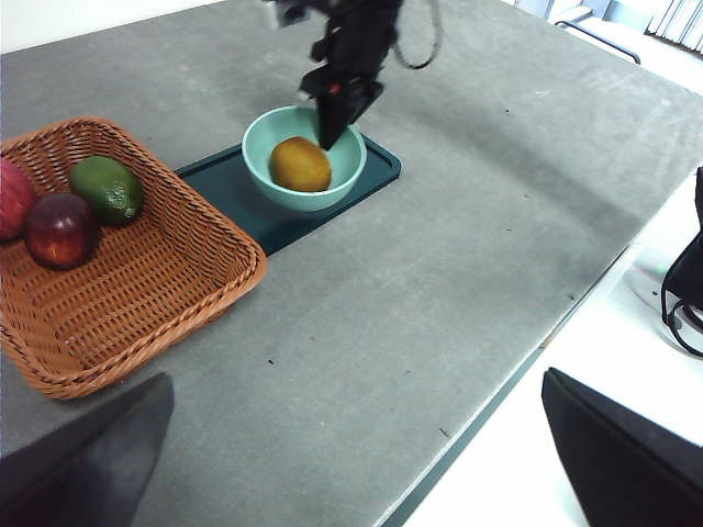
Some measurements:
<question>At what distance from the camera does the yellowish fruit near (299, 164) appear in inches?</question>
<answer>20.9</answer>
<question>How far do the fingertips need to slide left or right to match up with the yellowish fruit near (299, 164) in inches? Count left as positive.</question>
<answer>2.6</answer>
